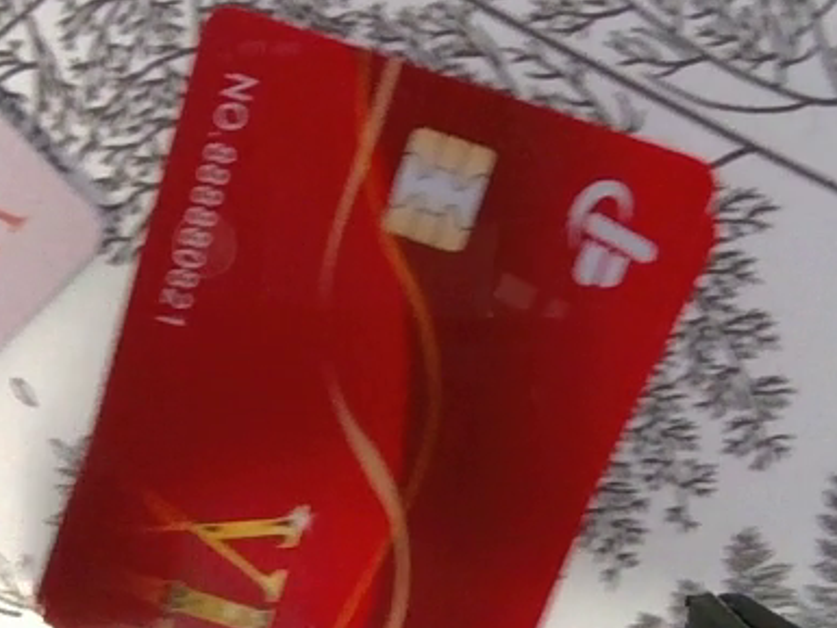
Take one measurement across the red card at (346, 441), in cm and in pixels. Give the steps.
Actual span ≈ 5.4 cm
Opposite edges: (114, 364), (579, 519)
Span in pixels = √((579 − 114)² + (519 − 364)²) = 490 px
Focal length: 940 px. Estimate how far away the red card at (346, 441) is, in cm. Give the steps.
Distance = focal length × actual span ÷ span in pixels = 940 × 5.4 ÷ 490 = 10.4 cm
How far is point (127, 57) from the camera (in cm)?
9.5
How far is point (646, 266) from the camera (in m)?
0.10
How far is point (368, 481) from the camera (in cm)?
10.3
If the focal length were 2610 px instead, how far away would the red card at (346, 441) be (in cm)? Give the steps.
Distance = focal length × actual span ÷ span in pixels = 2610 × 5.4 ÷ 490 = 28.8 cm
